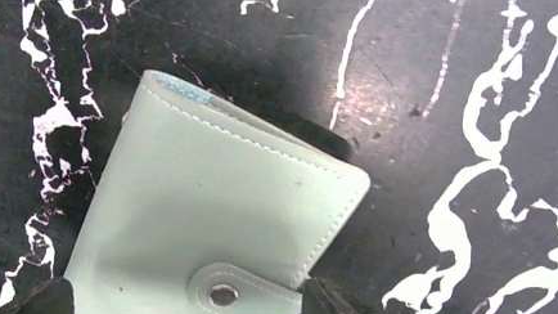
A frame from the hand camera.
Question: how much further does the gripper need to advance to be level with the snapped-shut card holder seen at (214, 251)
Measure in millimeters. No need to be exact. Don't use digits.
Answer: Fourteen millimetres

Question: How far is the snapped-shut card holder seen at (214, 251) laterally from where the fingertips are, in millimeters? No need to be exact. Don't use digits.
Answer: Eight millimetres right

